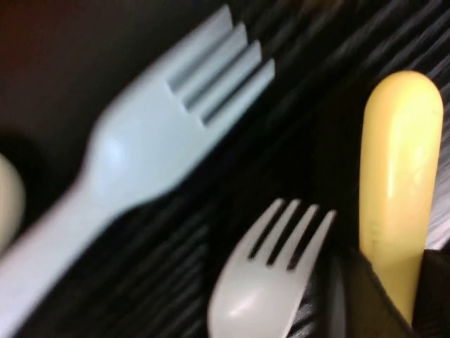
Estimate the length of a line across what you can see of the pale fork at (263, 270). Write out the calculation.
True span ~ 2.5 cm
Opposite edges: (230, 257), (306, 287)
Span in pixels = sqrt((306 - 230)**2 + (287 - 257)**2) = 82 px
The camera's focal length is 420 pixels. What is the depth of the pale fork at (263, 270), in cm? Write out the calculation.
Depth = focal length * true span / span in pixels = 420 * 2.5 / 82 = 12.8 cm
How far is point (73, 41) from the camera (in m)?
0.133
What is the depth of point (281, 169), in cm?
13.5
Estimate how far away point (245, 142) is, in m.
0.133
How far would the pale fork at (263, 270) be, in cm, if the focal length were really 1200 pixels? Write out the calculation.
Depth = focal length * true span / span in pixels = 1200 * 2.5 / 82 = 36.6 cm
